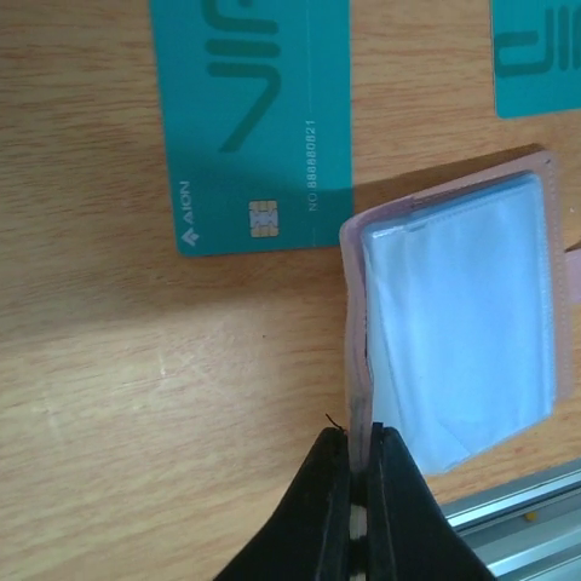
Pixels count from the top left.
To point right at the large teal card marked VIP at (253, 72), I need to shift three centimetres to the left and seven centimetres up.
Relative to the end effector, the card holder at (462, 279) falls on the right.
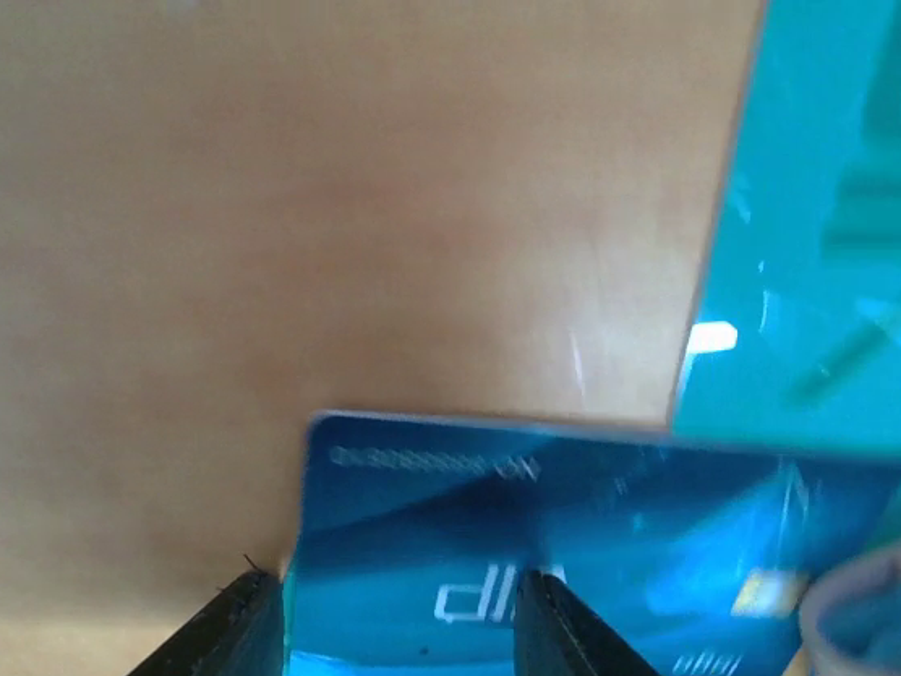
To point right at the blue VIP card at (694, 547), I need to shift four centimetres to the right and one centimetre up.
